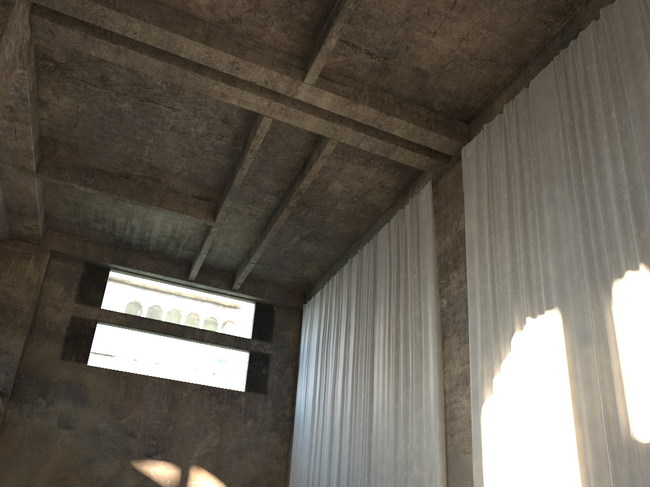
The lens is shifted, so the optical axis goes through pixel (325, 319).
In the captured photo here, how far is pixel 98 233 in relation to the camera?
54.1 ft

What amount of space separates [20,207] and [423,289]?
34.8 feet

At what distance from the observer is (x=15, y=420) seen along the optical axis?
14790 mm

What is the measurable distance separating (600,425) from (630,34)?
5.33 meters

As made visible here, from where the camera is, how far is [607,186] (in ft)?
24.6

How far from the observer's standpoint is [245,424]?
17210 millimetres

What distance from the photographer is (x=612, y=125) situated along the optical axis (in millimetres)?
7649

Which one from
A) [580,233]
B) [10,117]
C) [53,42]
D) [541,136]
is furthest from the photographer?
[10,117]

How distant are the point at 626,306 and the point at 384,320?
21.1ft

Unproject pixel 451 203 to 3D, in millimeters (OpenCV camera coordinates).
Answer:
(2599, -2363, 11450)

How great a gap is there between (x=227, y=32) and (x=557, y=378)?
7.88 m

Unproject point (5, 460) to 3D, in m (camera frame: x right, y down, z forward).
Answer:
(-8.24, 3.64, 14.38)

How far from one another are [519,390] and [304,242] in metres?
9.37

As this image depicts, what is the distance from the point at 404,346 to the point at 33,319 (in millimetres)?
10752

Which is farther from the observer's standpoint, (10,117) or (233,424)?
(233,424)

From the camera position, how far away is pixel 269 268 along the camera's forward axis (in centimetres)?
1784

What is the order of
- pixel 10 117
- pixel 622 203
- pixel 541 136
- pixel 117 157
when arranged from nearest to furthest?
pixel 622 203 < pixel 541 136 < pixel 10 117 < pixel 117 157

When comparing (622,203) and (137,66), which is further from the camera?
(137,66)

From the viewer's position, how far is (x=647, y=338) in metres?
6.44

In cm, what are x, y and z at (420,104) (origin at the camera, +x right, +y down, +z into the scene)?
(189, -426, 1106)

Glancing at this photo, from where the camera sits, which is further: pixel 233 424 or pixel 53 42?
pixel 233 424

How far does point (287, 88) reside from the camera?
10.2m

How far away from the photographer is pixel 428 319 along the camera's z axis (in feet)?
36.2
